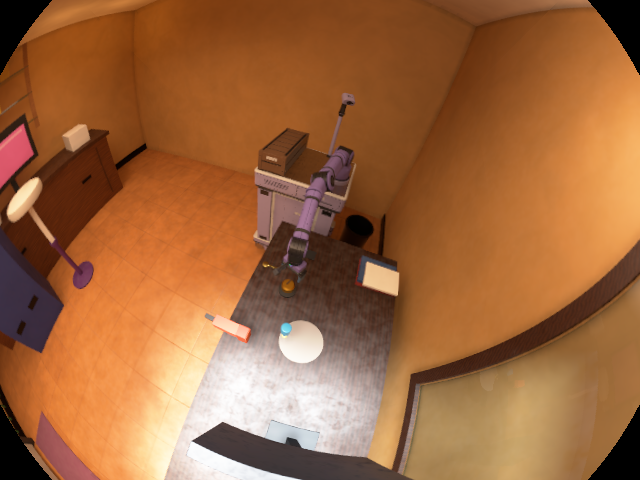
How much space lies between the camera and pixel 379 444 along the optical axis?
79.0cm

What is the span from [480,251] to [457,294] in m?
0.227

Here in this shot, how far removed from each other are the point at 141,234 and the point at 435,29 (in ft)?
12.120

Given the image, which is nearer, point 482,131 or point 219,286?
point 482,131

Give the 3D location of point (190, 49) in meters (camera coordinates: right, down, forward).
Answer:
(-1.624, -2.389, 1.609)

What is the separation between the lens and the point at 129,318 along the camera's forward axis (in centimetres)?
134.3

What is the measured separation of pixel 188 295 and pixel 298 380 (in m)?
1.386

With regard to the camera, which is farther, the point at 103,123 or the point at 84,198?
the point at 103,123

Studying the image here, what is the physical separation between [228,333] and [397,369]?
3.183 ft

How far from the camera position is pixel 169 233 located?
201.6cm

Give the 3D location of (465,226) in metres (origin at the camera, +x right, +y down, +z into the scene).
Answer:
(0.761, -0.071, 0.956)

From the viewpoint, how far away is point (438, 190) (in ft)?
4.598

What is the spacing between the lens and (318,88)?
1.861 metres

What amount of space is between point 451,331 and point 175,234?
2.557 metres

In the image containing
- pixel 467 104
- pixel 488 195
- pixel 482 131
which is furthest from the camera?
pixel 467 104

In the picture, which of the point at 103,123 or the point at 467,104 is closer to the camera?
the point at 467,104

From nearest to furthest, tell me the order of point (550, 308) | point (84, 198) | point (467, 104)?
1. point (550, 308)
2. point (467, 104)
3. point (84, 198)

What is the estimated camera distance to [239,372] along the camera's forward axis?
797 millimetres

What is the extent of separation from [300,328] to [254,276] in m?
0.391

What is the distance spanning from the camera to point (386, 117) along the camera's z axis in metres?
1.912

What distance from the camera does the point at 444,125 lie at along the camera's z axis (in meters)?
1.513

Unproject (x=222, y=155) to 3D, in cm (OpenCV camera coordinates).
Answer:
(-141.8, -122.9, 277.0)

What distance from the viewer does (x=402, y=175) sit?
7.676 feet
